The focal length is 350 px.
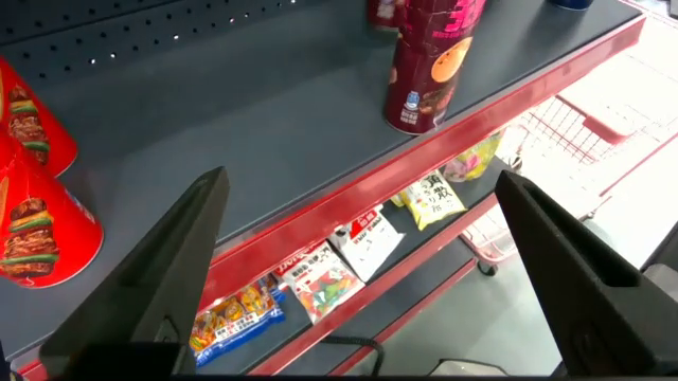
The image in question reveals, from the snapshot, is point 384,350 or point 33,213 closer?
point 33,213

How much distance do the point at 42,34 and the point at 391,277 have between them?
0.660m

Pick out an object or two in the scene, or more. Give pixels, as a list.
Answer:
- wire cart (593, 116)

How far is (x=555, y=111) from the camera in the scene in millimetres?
785

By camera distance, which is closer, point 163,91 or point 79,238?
point 79,238

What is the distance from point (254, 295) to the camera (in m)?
0.640

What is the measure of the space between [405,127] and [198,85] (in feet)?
0.793

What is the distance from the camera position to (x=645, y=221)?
4.708 feet

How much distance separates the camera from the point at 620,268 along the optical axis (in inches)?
3.37

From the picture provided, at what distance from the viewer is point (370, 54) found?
0.443 metres

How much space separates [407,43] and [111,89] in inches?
13.04

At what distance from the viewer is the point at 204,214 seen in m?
0.101

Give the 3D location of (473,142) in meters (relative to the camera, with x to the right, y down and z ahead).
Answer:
(0.156, -0.063, 0.403)

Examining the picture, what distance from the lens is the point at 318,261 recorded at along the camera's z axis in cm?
68.0

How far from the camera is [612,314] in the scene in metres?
0.075

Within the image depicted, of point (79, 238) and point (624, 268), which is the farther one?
point (79, 238)

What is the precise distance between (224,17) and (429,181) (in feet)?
1.831

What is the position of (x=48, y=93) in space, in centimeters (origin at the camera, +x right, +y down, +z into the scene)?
(-32.5, -11.5, 38.2)
